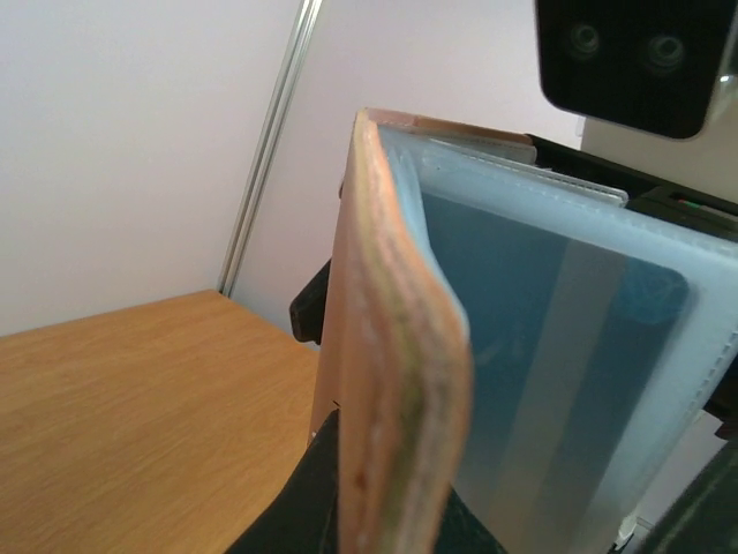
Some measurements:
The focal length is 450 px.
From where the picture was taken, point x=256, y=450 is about 0.608m away.
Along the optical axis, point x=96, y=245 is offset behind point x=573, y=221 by 0.629m.
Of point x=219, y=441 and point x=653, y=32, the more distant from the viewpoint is point x=219, y=441.
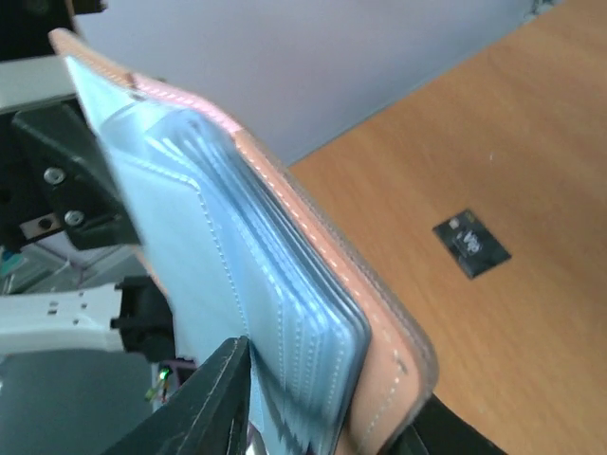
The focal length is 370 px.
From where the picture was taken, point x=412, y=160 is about 0.553m away.
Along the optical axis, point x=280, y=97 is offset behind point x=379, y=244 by 0.141m.
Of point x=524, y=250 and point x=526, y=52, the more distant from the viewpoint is point x=526, y=52.
